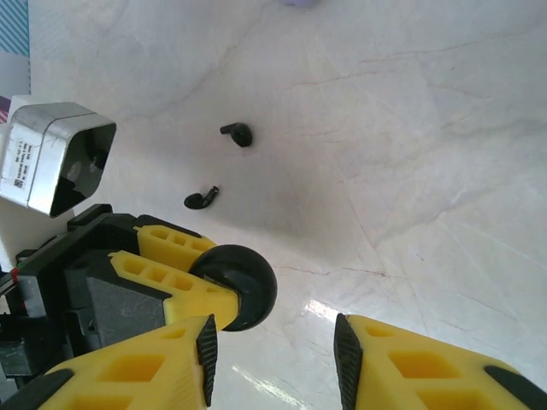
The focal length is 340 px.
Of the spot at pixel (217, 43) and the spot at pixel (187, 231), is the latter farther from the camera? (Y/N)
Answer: N
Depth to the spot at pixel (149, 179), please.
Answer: 13.3 inches
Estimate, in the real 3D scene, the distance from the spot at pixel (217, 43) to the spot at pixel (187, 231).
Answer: 6.0 inches
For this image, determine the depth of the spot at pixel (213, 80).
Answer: 10.4 inches
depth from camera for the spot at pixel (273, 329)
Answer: 9.6 inches
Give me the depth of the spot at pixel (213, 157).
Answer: 10.7 inches
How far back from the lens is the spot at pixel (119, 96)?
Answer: 14.4 inches
